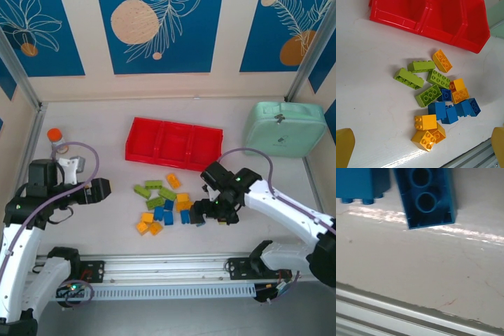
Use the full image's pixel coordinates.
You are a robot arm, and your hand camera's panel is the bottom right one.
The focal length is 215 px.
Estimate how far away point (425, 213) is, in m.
0.15
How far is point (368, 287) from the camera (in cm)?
21.9
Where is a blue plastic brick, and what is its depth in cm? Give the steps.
Location: (425, 187)
Opposite edges: (398, 190), (452, 181)
Span in pixels = √((452 - 398)² + (190 - 181)²) = 55 px
True span ≈ 3.3 cm
Distance = focal length · true span / span in pixels = 215 · 3.3 / 55 = 12.9 cm
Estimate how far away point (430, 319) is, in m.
0.22
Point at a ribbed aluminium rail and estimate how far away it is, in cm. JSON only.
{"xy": [367, 312], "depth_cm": 24.3}
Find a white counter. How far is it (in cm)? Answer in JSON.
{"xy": [460, 263], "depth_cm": 17.3}
